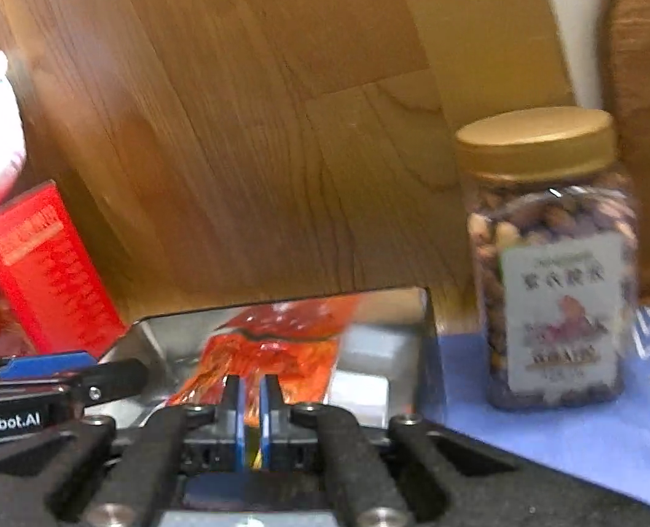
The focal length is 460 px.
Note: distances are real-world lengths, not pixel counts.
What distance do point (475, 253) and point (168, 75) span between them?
24.4cm

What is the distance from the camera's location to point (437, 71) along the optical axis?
26.0cm

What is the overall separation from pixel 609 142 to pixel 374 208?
175mm

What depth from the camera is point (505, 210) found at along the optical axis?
0.206 m

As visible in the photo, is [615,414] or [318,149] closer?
[615,414]

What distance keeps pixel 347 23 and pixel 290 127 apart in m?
0.084

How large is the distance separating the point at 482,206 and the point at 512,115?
0.075 meters

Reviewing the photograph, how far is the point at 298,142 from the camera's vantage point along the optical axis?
31.0 centimetres

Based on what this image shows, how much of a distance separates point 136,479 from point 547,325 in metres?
0.210

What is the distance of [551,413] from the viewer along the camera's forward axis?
22.9 cm

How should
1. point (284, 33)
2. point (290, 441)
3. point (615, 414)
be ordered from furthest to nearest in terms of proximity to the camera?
point (284, 33)
point (615, 414)
point (290, 441)

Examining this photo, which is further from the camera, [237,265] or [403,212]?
[237,265]

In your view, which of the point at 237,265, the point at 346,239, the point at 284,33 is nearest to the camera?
the point at 284,33

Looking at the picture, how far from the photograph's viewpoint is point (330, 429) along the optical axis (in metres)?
0.090

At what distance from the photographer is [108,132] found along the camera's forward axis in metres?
0.344

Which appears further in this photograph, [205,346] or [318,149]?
[318,149]

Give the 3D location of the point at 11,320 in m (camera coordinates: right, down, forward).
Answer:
(-0.258, 0.047, 0.312)

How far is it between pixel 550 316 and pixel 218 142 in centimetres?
25.2

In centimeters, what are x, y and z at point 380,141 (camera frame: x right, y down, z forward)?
(3.8, -8.1, 29.5)

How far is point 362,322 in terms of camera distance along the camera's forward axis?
24.6 centimetres

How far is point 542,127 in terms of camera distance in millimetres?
202

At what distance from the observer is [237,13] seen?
10.43 inches

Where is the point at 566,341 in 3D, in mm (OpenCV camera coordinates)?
(128, 38, 212)
